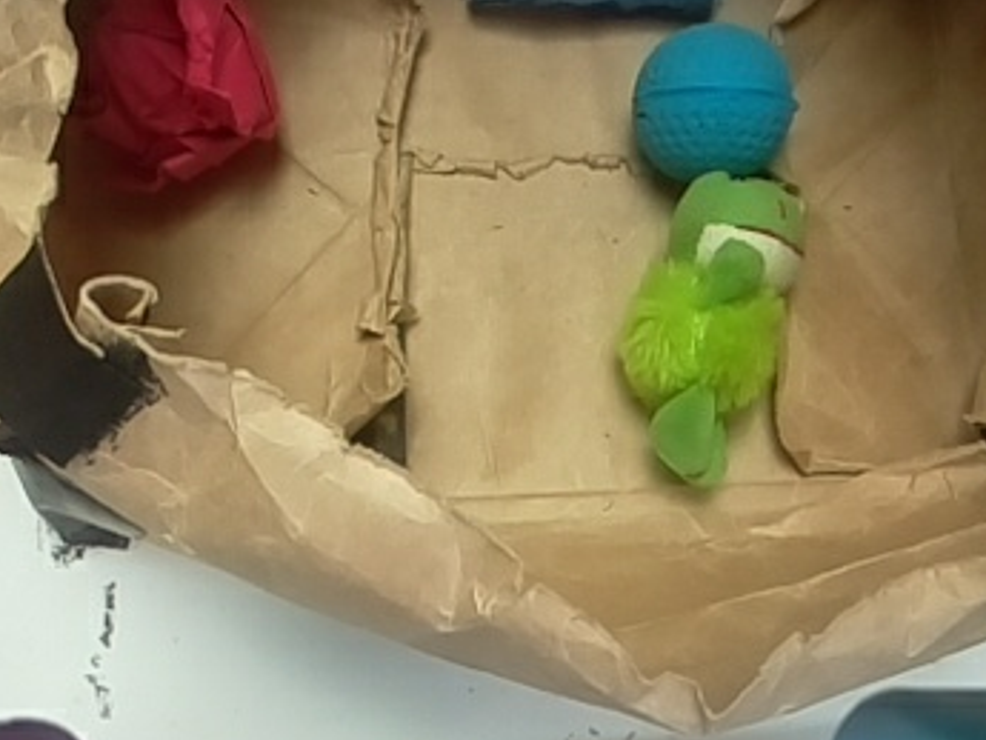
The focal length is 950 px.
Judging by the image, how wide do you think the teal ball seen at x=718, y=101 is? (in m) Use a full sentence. The teal ball seen at x=718, y=101 has a width of 0.039m.
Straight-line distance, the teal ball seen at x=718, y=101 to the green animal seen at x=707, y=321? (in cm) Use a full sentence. The distance separating the teal ball seen at x=718, y=101 and the green animal seen at x=707, y=321 is roughly 5.3cm.
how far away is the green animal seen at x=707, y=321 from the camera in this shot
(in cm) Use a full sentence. Along the camera's viewing axis, the green animal seen at x=707, y=321 is 22.3cm out.
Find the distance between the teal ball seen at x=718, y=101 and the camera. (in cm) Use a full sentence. The camera sees the teal ball seen at x=718, y=101 at a depth of 22.3cm.
